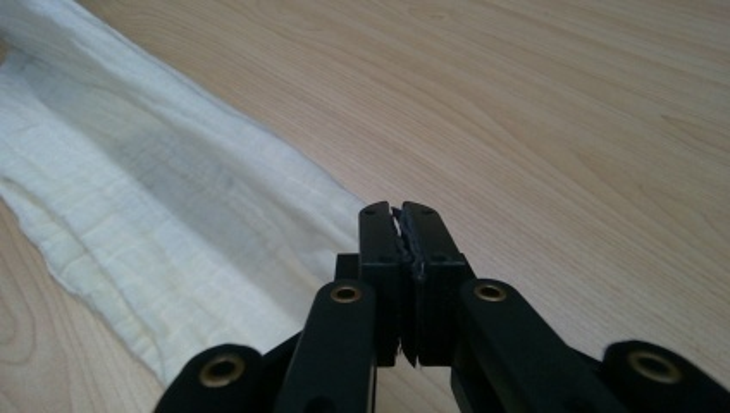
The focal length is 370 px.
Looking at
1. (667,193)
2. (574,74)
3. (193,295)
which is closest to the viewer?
(193,295)

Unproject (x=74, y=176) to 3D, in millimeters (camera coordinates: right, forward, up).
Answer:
(-155, 199, 17)

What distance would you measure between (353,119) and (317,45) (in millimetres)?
79

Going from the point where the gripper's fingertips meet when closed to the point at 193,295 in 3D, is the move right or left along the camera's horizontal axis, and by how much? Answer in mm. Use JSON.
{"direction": "left", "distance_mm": 81}

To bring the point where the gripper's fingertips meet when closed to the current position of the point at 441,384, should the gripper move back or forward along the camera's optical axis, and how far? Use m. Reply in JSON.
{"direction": "forward", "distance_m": 0.024}

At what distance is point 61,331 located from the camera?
0.497ft

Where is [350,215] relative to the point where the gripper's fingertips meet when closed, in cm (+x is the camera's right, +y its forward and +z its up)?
(-1.5, 6.6, 0.4)

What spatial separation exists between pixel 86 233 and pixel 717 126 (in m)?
0.332

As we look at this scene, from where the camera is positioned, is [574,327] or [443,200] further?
[443,200]

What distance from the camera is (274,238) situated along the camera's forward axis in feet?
0.566

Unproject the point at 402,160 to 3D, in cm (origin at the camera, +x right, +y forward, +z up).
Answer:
(2.0, 19.7, 2.5)

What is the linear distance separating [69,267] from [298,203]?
0.349 feet

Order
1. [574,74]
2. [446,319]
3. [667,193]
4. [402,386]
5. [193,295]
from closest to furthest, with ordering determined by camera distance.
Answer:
[446,319]
[402,386]
[193,295]
[667,193]
[574,74]

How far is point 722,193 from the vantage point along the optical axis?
0.586 ft

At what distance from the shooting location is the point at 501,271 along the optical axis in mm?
160

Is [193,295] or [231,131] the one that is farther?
[231,131]

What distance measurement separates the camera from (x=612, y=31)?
0.255 m

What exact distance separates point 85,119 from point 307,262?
6.81 inches

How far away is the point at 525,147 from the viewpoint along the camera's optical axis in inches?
7.86

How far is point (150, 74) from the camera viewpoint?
0.242 m

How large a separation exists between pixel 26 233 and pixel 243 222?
0.106 meters

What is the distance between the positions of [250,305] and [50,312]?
0.085 m

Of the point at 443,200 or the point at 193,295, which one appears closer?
the point at 193,295

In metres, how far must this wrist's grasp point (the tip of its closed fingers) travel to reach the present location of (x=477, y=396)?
0.053

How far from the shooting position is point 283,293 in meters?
0.157

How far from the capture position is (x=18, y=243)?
177 millimetres

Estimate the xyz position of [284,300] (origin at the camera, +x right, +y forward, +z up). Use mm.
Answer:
(-33, 156, -39)
